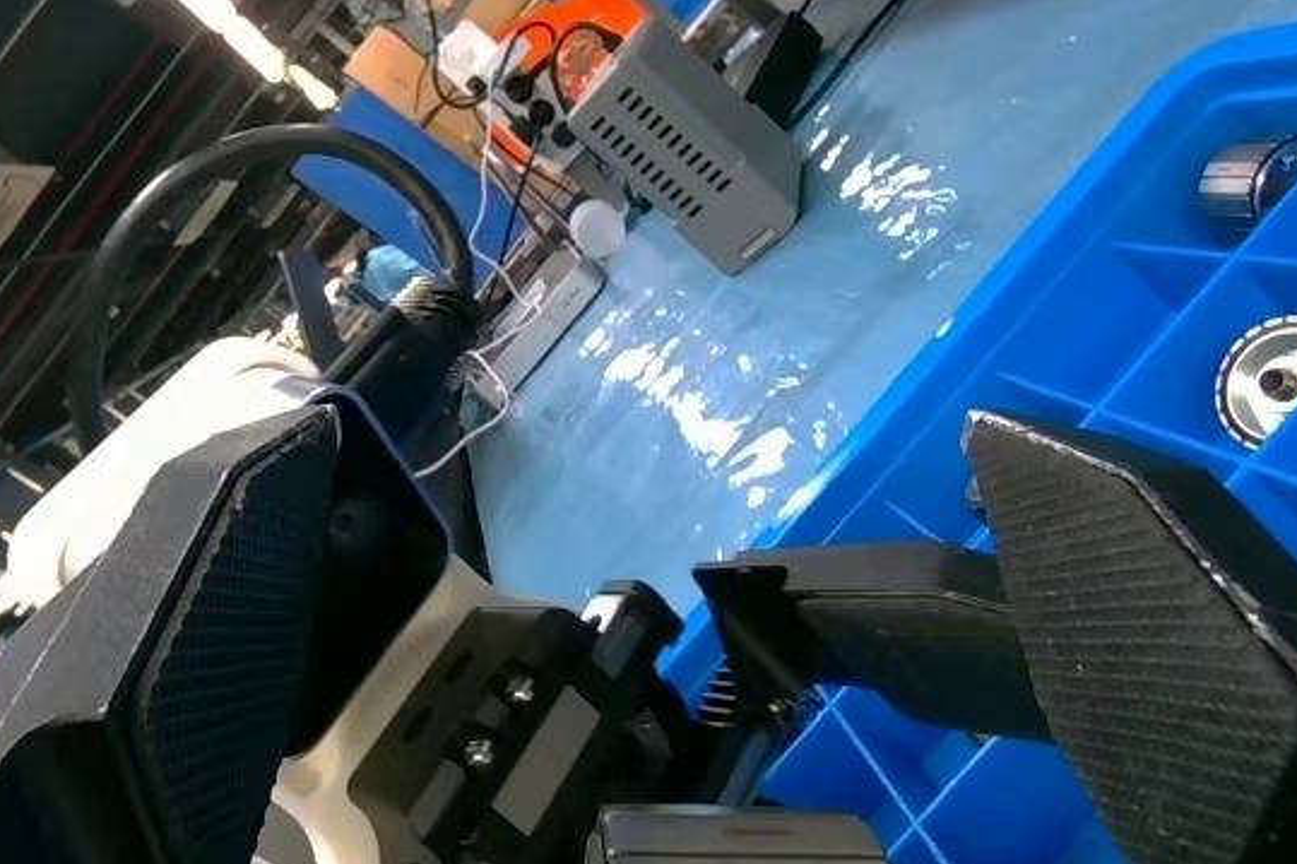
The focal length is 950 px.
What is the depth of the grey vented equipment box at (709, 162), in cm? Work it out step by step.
Physical span ≈ 17.6 cm
Opposite edges: (604, 69), (785, 230)
Span in the image = sqrt((785 - 604)^2 + (230 - 69)^2) = 242 px
Depth = focal length * physical span / span in the image = 950 * 17.6 / 242 = 69.1 cm
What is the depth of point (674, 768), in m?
0.145
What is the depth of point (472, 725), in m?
0.134
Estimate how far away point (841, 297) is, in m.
0.541
